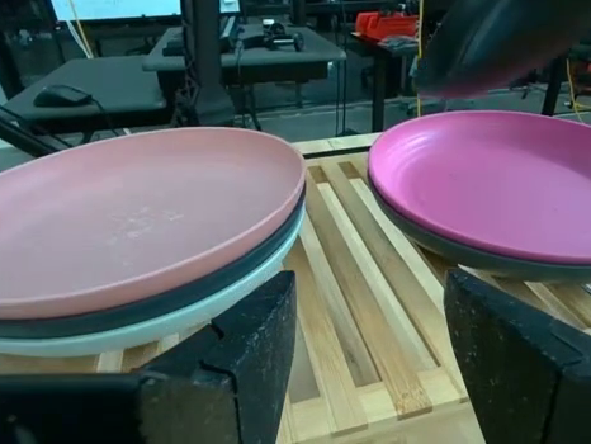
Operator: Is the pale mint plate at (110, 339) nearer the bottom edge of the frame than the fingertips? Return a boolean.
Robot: True
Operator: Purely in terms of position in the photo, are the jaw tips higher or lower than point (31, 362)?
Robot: Higher
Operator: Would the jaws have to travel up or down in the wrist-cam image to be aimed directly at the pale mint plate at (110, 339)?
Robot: down
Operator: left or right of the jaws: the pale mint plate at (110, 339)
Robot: left
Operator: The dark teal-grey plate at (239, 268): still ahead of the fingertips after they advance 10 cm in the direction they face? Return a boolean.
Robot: False
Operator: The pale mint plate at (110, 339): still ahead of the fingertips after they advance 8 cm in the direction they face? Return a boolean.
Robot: False
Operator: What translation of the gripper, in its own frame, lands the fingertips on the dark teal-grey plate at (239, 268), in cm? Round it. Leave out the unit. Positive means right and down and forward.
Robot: [-5, 3, 6]
